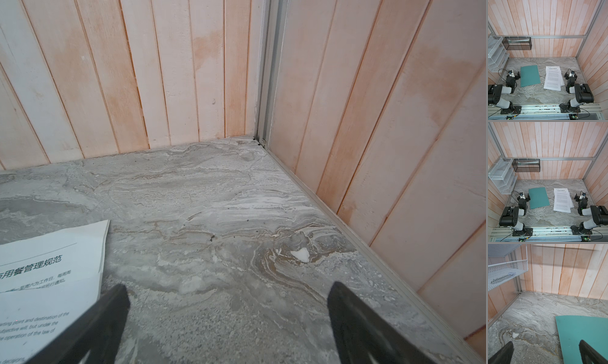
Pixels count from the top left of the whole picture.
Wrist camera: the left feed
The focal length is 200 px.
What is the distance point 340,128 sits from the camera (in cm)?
34.5

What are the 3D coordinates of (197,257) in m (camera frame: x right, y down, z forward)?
(-0.055, 0.083, 0.237)

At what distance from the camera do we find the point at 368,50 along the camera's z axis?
0.281m

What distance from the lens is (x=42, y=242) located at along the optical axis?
23.3cm

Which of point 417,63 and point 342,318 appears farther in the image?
point 417,63

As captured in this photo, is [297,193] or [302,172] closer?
[297,193]

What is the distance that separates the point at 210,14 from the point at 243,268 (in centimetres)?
42.9

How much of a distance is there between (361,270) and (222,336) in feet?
0.546

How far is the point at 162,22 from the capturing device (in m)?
0.361

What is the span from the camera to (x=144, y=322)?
0.181 metres

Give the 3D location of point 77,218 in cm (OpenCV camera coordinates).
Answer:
(-23.2, 4.8, 26.7)

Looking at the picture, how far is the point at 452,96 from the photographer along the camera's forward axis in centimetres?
21.8

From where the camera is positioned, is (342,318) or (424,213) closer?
(342,318)

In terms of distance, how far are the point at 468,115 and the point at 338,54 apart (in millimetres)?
178

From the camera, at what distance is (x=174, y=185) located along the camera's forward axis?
13.29 inches

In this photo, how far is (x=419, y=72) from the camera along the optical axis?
23.8 cm

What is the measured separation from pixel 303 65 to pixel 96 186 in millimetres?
421

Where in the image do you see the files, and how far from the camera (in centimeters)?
(17, 284), 19.4 centimeters
